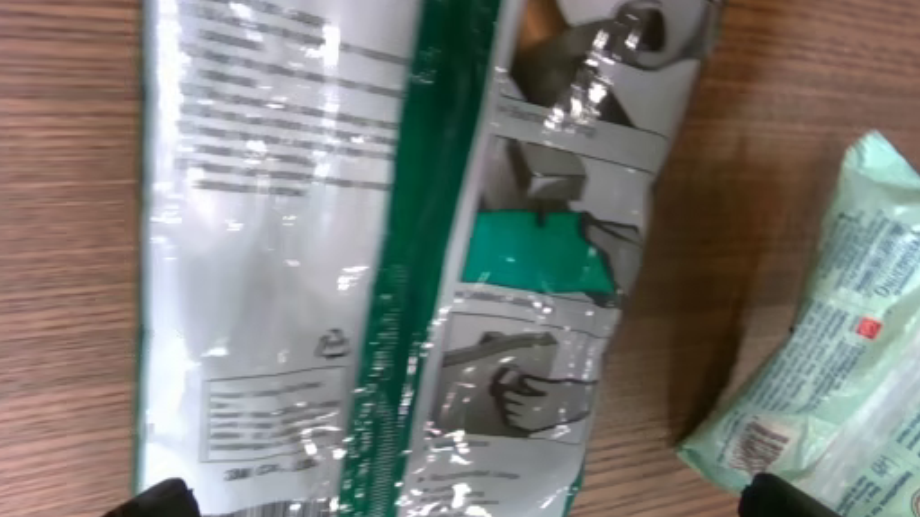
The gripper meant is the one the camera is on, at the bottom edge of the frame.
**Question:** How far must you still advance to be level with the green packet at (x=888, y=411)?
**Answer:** In the gripper's forward direction, the gap from the tips to the green packet at (x=888, y=411) measures 0.068 m.

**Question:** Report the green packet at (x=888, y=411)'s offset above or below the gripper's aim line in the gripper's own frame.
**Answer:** The up/down move of the end effector in its own frame that lines it up with the green packet at (x=888, y=411) is 0.031 m down.

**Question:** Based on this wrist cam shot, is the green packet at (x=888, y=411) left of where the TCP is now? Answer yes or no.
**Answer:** No

